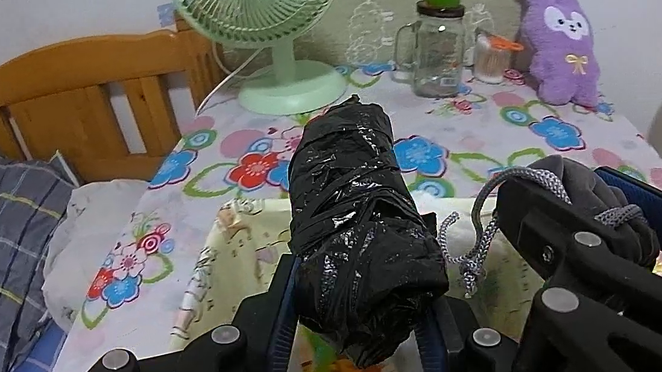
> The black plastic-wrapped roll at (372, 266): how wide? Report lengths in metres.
0.040 m.
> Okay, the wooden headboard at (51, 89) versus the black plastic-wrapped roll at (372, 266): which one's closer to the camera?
The black plastic-wrapped roll.
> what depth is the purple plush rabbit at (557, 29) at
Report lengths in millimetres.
512 mm.
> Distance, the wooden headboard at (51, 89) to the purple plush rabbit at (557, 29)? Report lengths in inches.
41.5 in.
